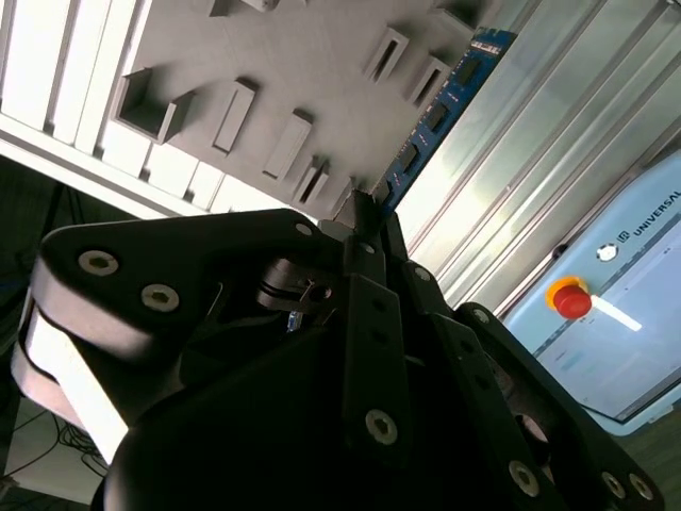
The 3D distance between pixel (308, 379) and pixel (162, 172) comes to 0.32 meters.
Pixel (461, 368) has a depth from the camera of 0.09 meters.
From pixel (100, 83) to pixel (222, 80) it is 0.10 meters.
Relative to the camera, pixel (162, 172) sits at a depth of 0.35 meters.
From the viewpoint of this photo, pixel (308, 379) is 0.08 meters away.
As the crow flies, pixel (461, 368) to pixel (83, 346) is 0.07 meters.
